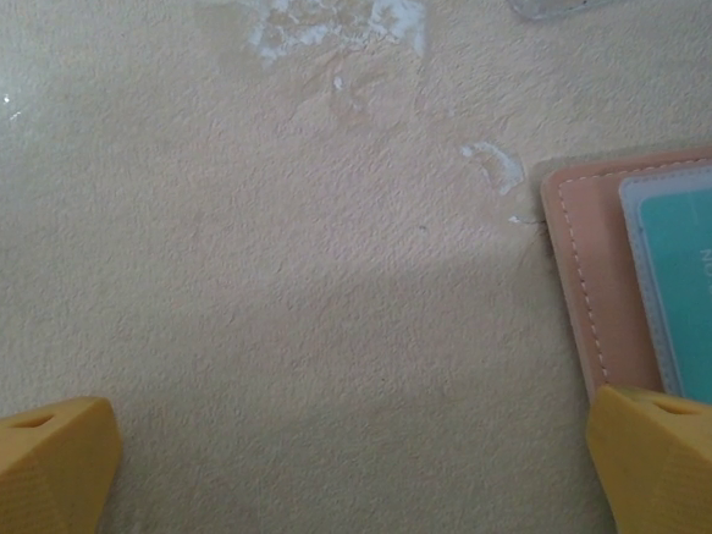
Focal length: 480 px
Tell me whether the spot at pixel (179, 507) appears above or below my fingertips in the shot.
In the shot, the spot at pixel (179, 507) is below the fingertips.
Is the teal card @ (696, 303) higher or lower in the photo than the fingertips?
The teal card @ (696, 303) is higher in the photo.
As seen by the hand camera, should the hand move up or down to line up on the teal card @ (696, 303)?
Going by the hand-eye camera, the hand must shift toward the teal card @ (696, 303) up.
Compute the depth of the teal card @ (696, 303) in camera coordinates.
The camera sees the teal card @ (696, 303) at a depth of 10 cm.
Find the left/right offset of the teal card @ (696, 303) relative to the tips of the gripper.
The side offset from the fingertips to the teal card @ (696, 303) works out to 7 cm to the right.
